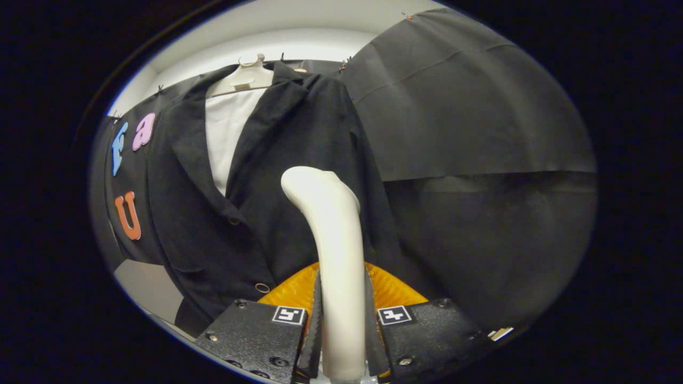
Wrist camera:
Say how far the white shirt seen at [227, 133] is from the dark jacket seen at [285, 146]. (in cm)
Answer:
roughly 9.7 centimeters
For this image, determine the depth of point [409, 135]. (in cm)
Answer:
Roughly 44.3 centimeters from the viewpoint.
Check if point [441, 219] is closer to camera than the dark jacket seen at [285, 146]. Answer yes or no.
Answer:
No.
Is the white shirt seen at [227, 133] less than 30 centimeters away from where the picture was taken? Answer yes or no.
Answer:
Yes.
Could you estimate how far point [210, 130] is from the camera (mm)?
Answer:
Its depth is about 176 millimeters.
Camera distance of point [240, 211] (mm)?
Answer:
187 millimeters, roughly.
